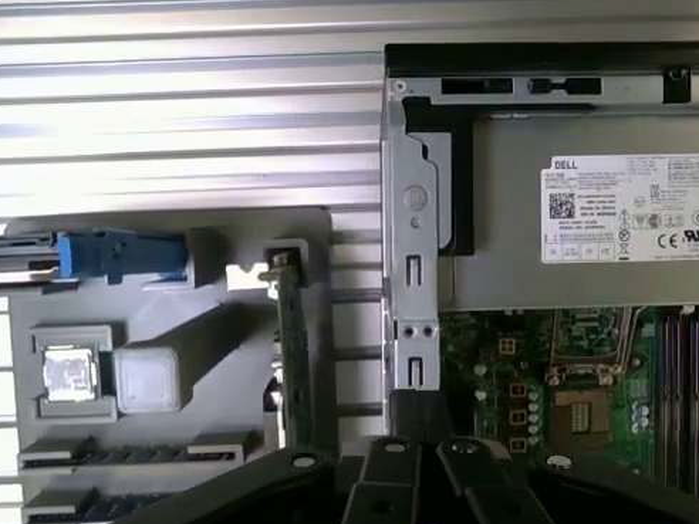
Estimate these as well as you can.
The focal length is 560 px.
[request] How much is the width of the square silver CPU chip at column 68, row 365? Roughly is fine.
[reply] 3 centimeters.
